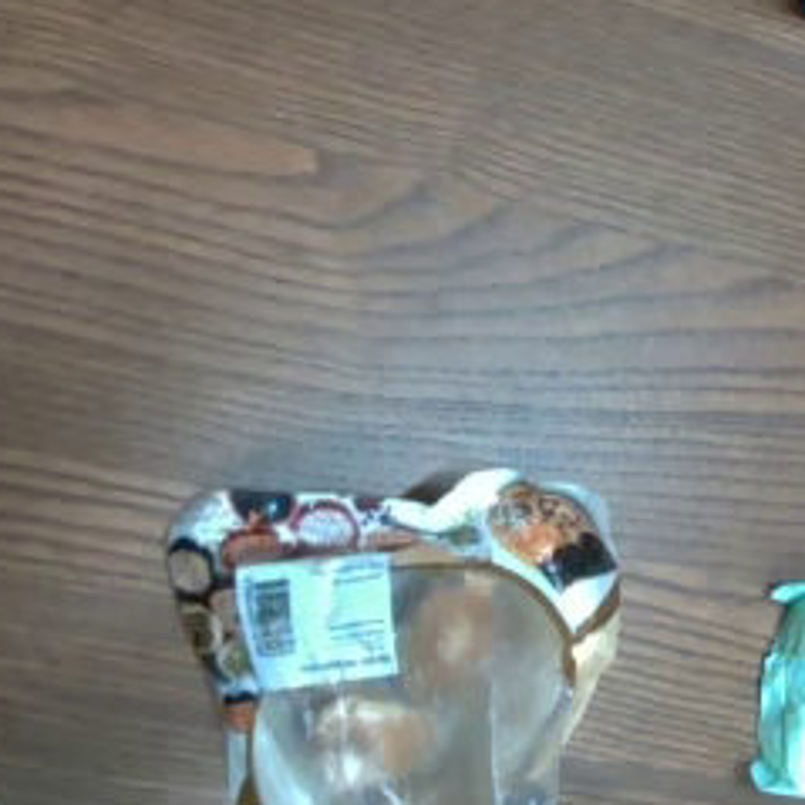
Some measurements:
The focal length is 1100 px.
Input: Tell me how wide the white barcode label near column 314, row 607 is. Use centimetres. Use a full sentence.
Output: The white barcode label near column 314, row 607 is approximately 4.7 centimetres in width.
Input: Along the viewing direction, how far away is the white barcode label near column 314, row 607? Use centimetres. Use a full sentence.
Output: The white barcode label near column 314, row 607 is at a depth of 34.0 centimetres.
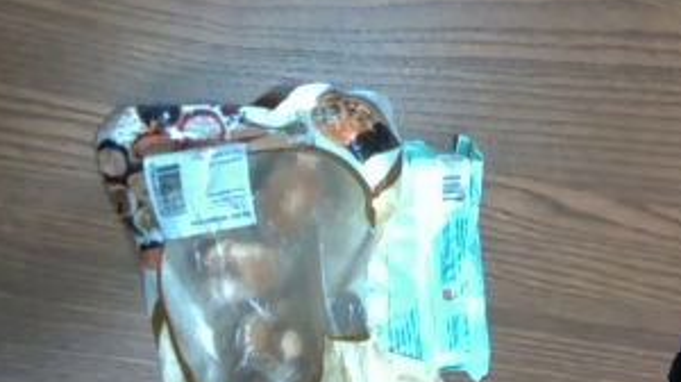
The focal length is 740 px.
Input: Tell me how wide the teal packet near column 430, row 292 is. Use centimetres. Use a full sentence.
Output: The teal packet near column 430, row 292 is approximately 5.1 centimetres in width.
Input: Along the viewing direction, how far away is the white barcode label near column 196, row 180? Use centimetres. Use a full sentence.
Output: The white barcode label near column 196, row 180 is at a depth of 34.1 centimetres.
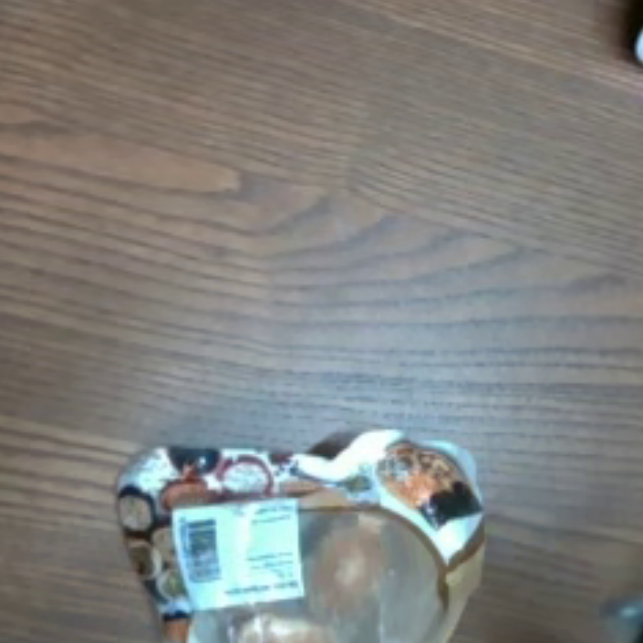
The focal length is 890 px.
Input: Along the viewing direction, how far away is the white barcode label near column 236, row 540? Use centimetres. Use a full sentence.
Output: The white barcode label near column 236, row 540 is at a depth of 34.0 centimetres.
